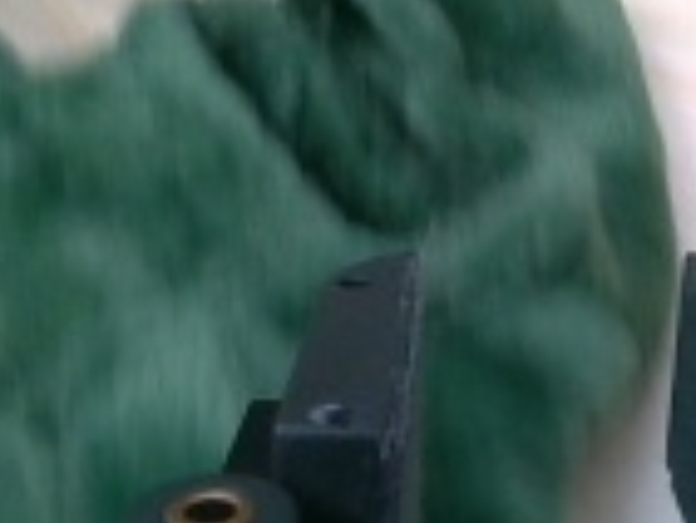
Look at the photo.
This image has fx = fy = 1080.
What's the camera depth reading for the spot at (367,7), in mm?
Depth: 199 millimetres.
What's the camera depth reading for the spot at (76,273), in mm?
Depth: 168 millimetres.
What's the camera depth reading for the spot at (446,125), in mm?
Depth: 186 millimetres.
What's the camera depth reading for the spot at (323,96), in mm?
Depth: 196 millimetres.
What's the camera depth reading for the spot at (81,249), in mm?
Depth: 171 millimetres.
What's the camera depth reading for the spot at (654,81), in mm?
Depth: 237 millimetres.
